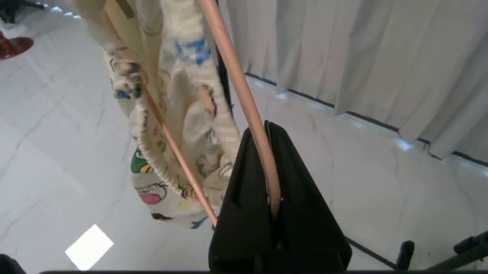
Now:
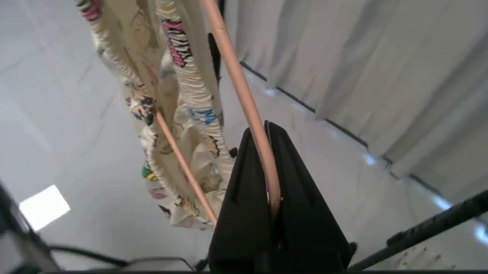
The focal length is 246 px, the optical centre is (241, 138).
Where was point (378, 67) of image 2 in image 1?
[393, 48]
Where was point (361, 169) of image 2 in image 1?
[396, 156]
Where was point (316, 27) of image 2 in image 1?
[317, 22]
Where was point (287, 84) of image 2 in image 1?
[298, 84]
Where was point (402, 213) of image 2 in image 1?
[455, 197]
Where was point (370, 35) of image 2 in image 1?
[376, 17]
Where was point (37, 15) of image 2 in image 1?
[46, 73]
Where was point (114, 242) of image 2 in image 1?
out of view
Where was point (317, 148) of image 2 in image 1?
[345, 144]
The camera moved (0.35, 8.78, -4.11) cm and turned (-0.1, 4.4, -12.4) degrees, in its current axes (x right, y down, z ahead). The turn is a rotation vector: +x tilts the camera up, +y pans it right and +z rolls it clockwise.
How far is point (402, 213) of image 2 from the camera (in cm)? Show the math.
In image 1: (455, 197)
Lens distortion: small
Corrected for the turn = (455, 197) rotated by (0.1, -4.4, 12.4) degrees = (408, 233)
Disparity in y = 233 - 213 = 20 px
Pixels from centre = 233 - 138 = 95 px
Depth = (focal length * move down - pixels from centre * move ahead) / disparity = (246 * 8.78 - 95 * (-4.11)) / 20 = (2159.88 - (-390.45)) / 20 = 2550.33 / 20 = 127.5 cm
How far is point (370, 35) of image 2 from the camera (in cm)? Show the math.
In image 1: (376, 17)
Lens distortion: small
Corrected for the turn = (376, 17) rotated by (0.1, -4.4, 12.4) degrees = (374, 50)
Disparity in y = 50 - 35 = 15 px
Pixels from centre = 50 - 138 = -88 px
Depth = (focal length * move down - pixels from centre * move ahead) / disparity = (246 * 8.78 - (-88) * (-4.11)) / 15 = (2159.88 - 361.68) / 15 = 1798.2 / 15 = 119.9 cm
